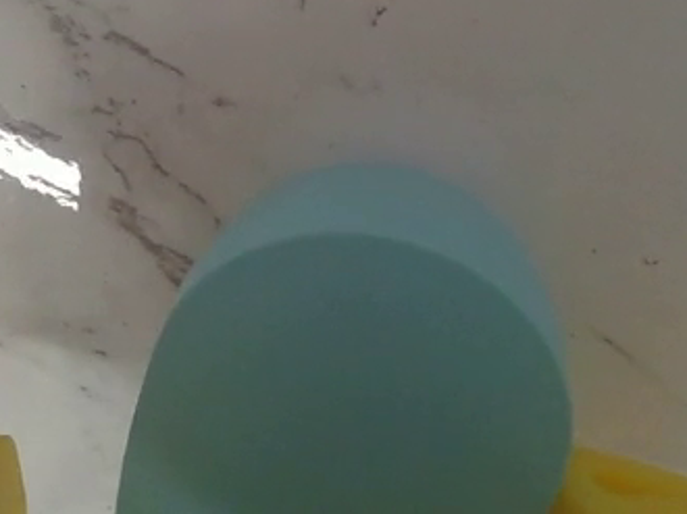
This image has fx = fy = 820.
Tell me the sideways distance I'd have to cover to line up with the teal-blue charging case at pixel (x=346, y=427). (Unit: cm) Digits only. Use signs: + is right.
+0.7
